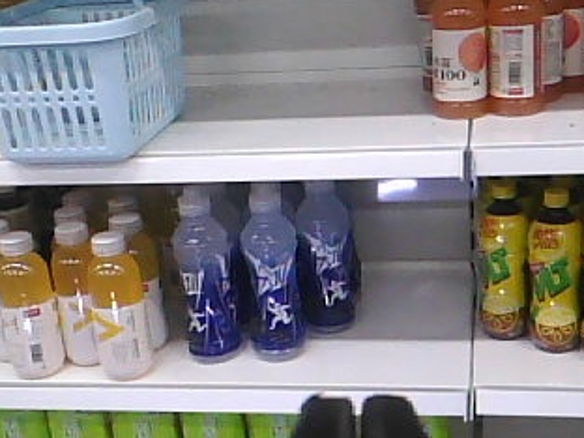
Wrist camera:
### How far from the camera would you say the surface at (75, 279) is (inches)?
46.3 in.

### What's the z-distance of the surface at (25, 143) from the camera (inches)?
40.8 in.

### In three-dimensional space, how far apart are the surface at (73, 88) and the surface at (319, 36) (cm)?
42.6 cm.

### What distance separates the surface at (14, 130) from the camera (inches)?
40.6 in.

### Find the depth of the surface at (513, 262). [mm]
1129 mm.

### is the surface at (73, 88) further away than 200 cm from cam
No.

